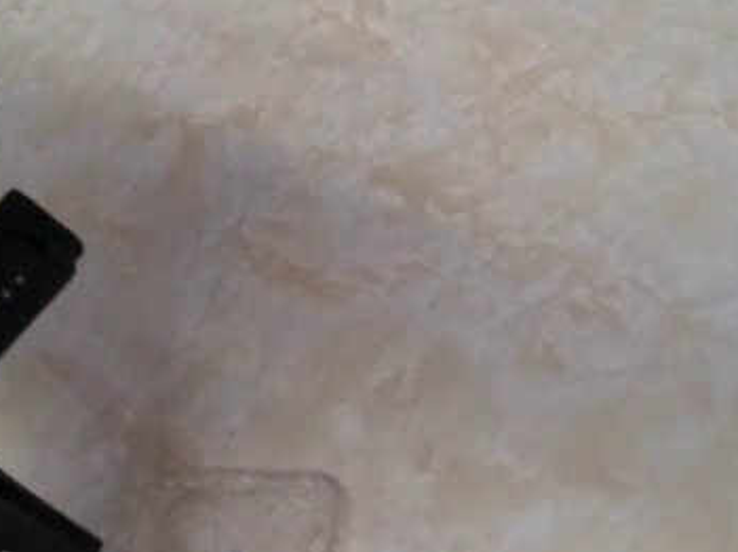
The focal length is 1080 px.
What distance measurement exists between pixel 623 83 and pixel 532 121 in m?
0.036

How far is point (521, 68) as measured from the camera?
1.354ft

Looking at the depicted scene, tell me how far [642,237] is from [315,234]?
12.7cm

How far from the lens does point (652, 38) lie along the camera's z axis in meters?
0.393

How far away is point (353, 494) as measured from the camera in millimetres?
345

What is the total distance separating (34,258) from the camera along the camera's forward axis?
0.286 m

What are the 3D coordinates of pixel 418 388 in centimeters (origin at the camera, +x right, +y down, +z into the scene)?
(1.6, 3.7, 35.6)

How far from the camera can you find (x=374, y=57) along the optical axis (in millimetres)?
450

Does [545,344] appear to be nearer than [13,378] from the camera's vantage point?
Yes

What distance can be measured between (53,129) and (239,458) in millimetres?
234

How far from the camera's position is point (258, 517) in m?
0.355

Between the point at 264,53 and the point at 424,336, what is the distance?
18.1cm

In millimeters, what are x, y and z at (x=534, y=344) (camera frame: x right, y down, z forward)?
(54, 22, 347)

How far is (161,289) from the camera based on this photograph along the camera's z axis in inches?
16.98

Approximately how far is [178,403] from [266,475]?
0.176 ft

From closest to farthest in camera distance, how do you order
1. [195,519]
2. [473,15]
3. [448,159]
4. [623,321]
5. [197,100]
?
[623,321]
[195,519]
[448,159]
[473,15]
[197,100]

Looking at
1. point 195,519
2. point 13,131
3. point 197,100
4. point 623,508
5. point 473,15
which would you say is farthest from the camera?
point 13,131

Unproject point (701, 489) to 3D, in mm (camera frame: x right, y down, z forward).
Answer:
(95, 61, 298)

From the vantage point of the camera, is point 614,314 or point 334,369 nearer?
point 614,314

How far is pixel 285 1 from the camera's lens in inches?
19.64

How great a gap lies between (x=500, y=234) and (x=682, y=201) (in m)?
0.064

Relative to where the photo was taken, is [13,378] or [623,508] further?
[13,378]

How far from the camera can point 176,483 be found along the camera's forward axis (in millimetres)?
377
